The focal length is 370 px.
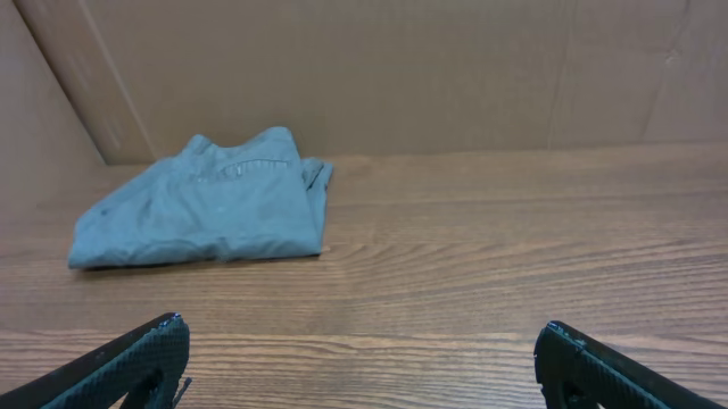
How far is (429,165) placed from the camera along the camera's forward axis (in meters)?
0.568

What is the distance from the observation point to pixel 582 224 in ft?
1.334

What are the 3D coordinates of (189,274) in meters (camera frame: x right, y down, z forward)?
(-0.184, 0.072, 0.385)

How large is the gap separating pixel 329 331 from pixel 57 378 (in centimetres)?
25.9

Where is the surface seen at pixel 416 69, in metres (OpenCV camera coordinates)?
(0.075, -0.197, 0.536)

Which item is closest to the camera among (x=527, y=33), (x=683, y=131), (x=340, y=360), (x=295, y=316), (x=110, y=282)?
(x=340, y=360)

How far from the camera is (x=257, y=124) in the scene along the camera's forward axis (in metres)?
0.600

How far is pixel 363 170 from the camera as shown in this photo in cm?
56.9

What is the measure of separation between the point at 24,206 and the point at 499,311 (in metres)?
0.671

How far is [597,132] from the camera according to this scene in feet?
1.870

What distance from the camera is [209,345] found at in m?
0.303

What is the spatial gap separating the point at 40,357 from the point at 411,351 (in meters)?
0.309

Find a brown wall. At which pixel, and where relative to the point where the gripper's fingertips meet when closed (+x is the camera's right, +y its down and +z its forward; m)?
(375, 68), offset (0.017, -0.234, 0.445)

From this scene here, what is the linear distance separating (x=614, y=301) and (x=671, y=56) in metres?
0.409

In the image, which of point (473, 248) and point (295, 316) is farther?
point (473, 248)

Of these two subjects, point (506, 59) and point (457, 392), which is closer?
point (457, 392)

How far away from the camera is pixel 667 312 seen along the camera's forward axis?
295 millimetres

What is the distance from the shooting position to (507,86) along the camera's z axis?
1.776 ft
